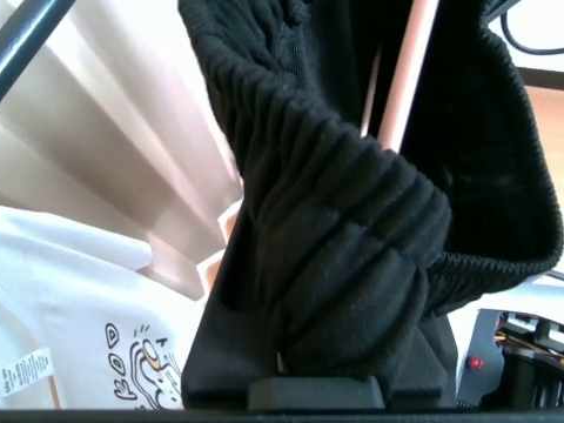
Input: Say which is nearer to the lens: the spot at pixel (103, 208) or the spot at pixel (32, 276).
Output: The spot at pixel (32, 276).
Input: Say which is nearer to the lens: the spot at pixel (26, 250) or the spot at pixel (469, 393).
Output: The spot at pixel (26, 250).
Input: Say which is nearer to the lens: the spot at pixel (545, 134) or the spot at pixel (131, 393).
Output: The spot at pixel (131, 393).
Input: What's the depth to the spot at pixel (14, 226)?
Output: 402 mm.
